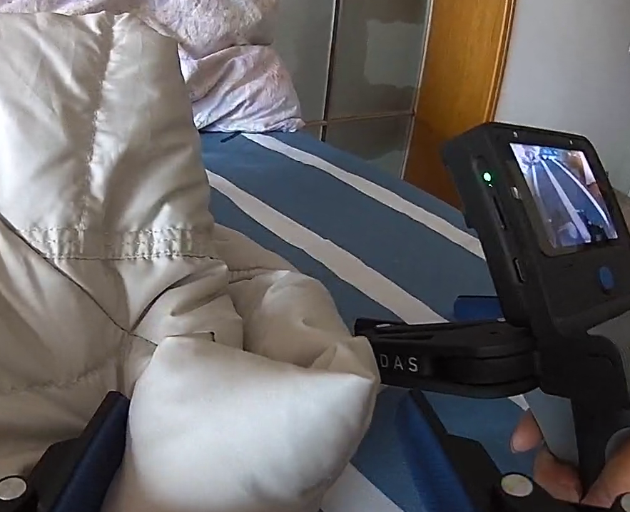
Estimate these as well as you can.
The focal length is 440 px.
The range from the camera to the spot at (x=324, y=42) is 117.2 cm.
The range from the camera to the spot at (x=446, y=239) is 39.0 cm.
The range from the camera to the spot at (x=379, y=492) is 17.9 cm.
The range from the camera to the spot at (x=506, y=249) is 14.7 cm.
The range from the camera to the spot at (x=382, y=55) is 133.7 cm.
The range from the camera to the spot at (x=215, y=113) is 53.3 cm.
